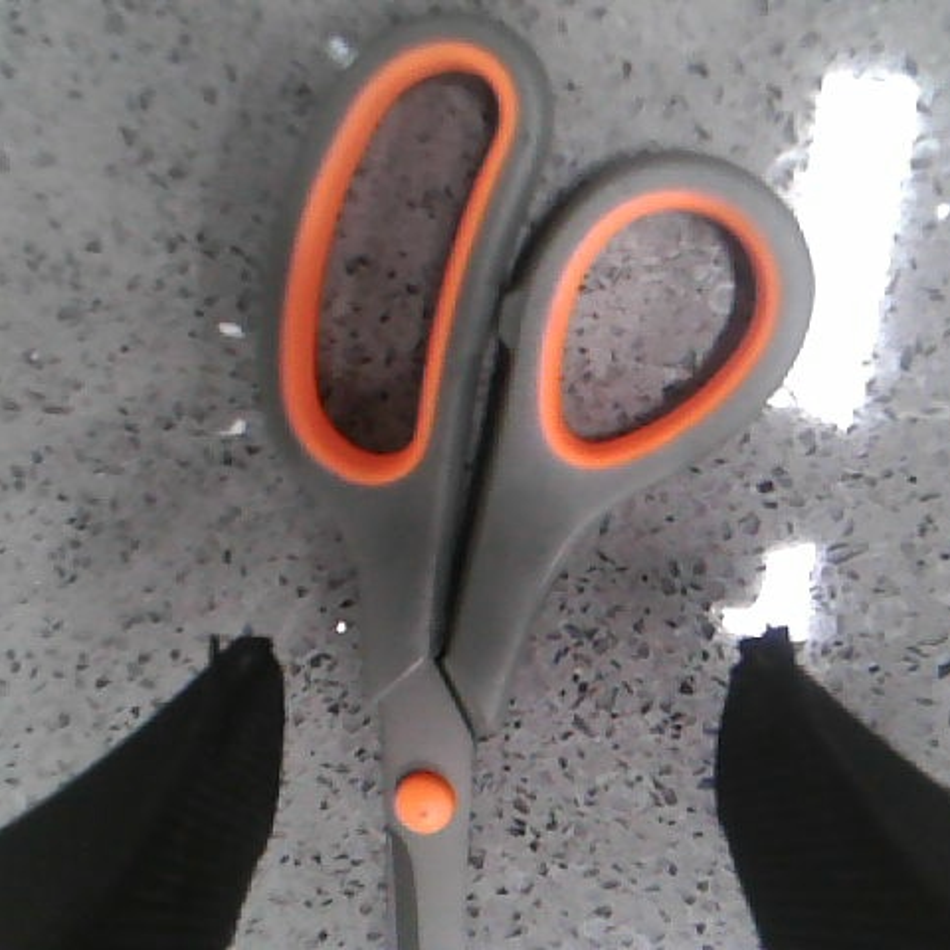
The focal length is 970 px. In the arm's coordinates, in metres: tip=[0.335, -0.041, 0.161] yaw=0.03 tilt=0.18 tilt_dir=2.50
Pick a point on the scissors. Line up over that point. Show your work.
Scissors: at (462, 519)
Going straight down, the gripper lands at: (530, 595)
Error right in the picture ≈ -0.012 m
Error up in the picture ≈ 0.010 m
Picture right, in the arm's axes = (cos(yaw), sin(yaw)) = (cos(0.03), sin(0.03)) = (1.000, 0.030)
Picture up, in the arm's axes = (-sin(yaw), cos(yaw)) = (-0.030, 1.000)
Move = error right · picture right + error up · picture up = -0.012 · (1.000, 0.030) + 0.010 · (-0.030, 1.000) = (-0.012, 0.010) m
Goal = tip + move = (0.335, -0.041) + (-0.012, 0.010) = (0.323, -0.031) m
Distance to move = √((-0.012)² + 0.010²) = 0.016 m
Lined up to begin with (within 0.02 m)? 0.016 < 0.02, so yes
